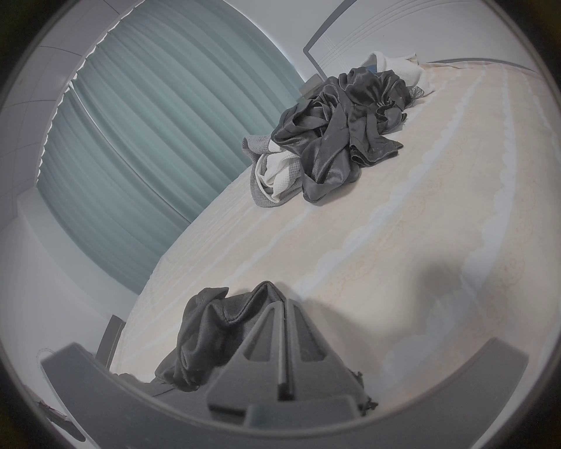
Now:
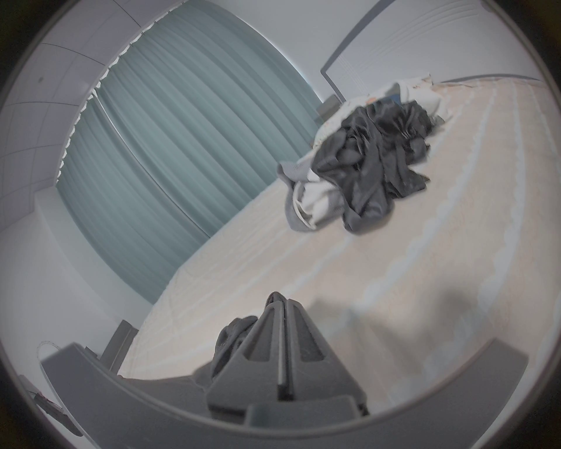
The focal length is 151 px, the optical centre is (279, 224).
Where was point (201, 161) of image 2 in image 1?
[179, 144]
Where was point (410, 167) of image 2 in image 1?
[383, 134]
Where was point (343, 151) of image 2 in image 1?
[305, 117]
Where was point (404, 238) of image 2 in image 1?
[368, 205]
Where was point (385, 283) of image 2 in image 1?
[341, 256]
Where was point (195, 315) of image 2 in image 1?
[168, 300]
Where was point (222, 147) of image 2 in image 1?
[201, 129]
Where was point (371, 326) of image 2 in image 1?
[320, 307]
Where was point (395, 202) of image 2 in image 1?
[362, 169]
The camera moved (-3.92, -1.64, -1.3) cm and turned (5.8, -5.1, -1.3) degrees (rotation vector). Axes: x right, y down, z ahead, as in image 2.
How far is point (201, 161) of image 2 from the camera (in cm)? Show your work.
In image 1: (179, 144)
Lens distortion: too large to triangulate
Estimated depth ≈ 122.0 cm
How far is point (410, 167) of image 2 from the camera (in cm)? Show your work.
In image 1: (383, 134)
Lens distortion: too large to triangulate
Estimated depth ≈ 18.4 cm
